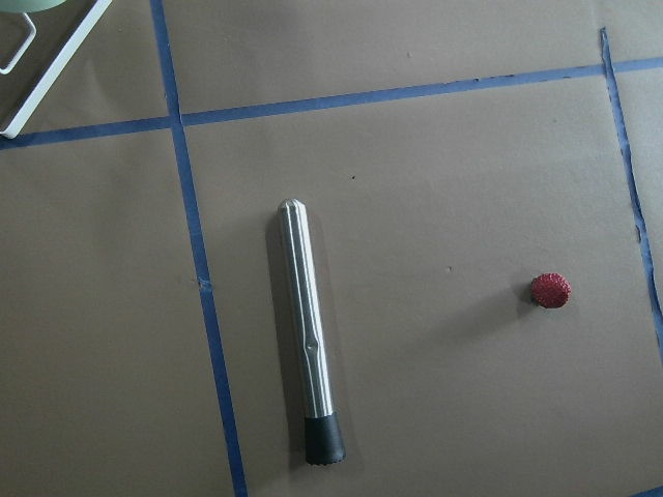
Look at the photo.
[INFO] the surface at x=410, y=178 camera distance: 0.418 meters
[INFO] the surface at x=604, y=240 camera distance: 0.444 meters
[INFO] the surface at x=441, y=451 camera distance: 0.407 meters
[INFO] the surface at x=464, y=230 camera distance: 0.423 meters
